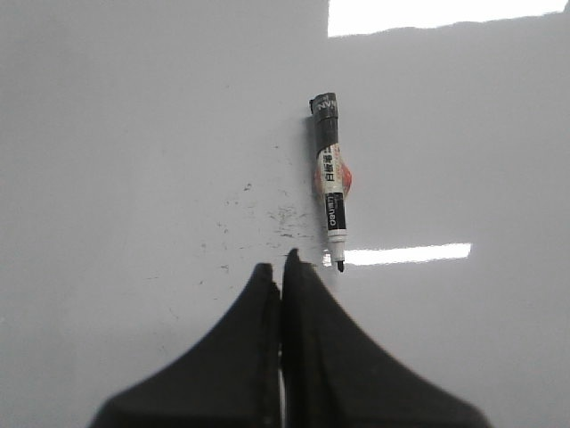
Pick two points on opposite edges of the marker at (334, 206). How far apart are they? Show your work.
Actual size ≈ 13.6 cm
Opposite edges: (327, 93), (339, 270)
Size in the image = √((339 − 327)² + (270 − 93)²) = 177 px
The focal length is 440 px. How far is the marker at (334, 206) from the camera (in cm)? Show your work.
Depth = focal length × actual size / size in the image = 440 × 13.6 / 177 = 33.8 cm
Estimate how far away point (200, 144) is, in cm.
36.2
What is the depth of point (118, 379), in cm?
32.6
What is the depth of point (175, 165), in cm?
35.9
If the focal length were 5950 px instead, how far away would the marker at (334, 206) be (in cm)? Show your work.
Depth = focal length × actual size / size in the image = 5950 × 13.6 / 177 = 457.2 cm
